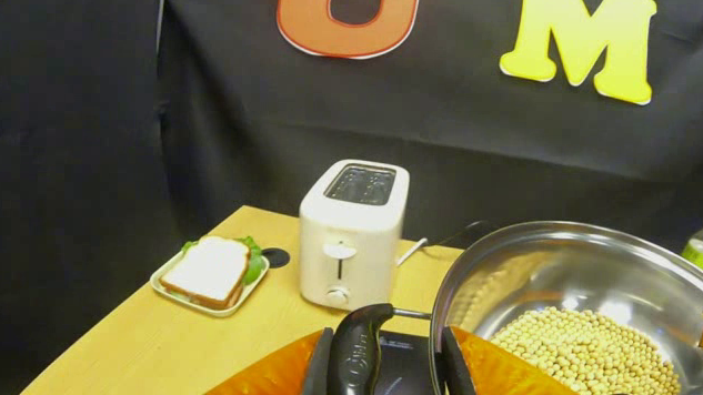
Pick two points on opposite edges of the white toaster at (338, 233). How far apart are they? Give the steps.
Physical size ≈ 11.5 cm
Edges: (298, 227), (397, 242)
Size in the image = √((397 - 298)² + (242 - 227)²) = 100 px
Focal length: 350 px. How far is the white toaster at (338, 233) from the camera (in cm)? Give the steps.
Depth = focal length × physical size / size in the image = 350 × 11.5 / 100 = 40.2 cm
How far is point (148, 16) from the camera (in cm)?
51.7
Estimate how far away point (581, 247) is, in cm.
23.4
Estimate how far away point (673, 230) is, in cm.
62.4
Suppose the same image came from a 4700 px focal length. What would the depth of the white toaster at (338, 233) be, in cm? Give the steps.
Depth = focal length × physical size / size in the image = 4700 × 11.5 / 100 = 540.5 cm
